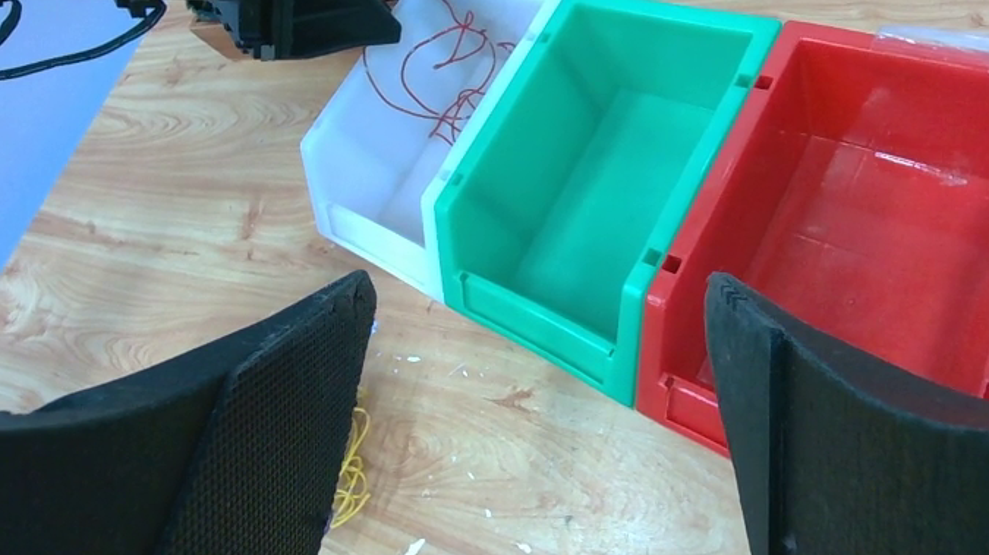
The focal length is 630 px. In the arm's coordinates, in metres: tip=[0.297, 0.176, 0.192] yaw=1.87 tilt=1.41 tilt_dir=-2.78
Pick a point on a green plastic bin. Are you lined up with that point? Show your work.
Green plastic bin: at (560, 207)
Where the gripper would land if it went straight down: (680, 409)
Error right in the image ≈ -0.069 m
Error up in the image ≈ 0.130 m
Image right, in the arm's axes = (cos(yaw), sin(yaw)) = (cos(1.87), sin(1.87)) = (-0.295, 0.956)
Image up, in the arm's axes = (-sin(yaw), cos(yaw)) = (-0.956, -0.295)
Move = error right * image right + error up * image up = -0.069 * (-0.295, 0.956) + 0.130 * (-0.956, -0.295) = (-0.104, -0.104) m
Target = tip + move = (0.297, 0.176) + (-0.104, -0.104) = (0.193, 0.072) m
Length of the move = sqrt((-0.104)^2 + (-0.104)^2) = 0.147 m
Lined up (within 0.02 m)? 0.147 >= 0.02, so no
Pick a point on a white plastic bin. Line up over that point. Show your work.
White plastic bin: at (418, 90)
Where the gripper would land if it went straight down: (680, 409)
Error right in the image ≈ -0.157 m
Error up in the image ≈ 0.221 m
Image right, in the arm's axes = (cos(yaw), sin(yaw)) = (cos(1.87), sin(1.87)) = (-0.295, 0.956)
Image up, in the arm's axes = (-sin(yaw), cos(yaw)) = (-0.956, -0.295)
Move = error right * image right + error up * image up = -0.157 * (-0.295, 0.956) + 0.221 * (-0.956, -0.295) = (-0.165, -0.215) m
Target = tip + move = (0.297, 0.176) + (-0.165, -0.215) = (0.132, -0.039) m
Length of the move = sqrt((-0.165)^2 + (-0.215)^2) = 0.271 m
Lined up to begin with (within 0.02 m)? 0.271 >= 0.02, so no
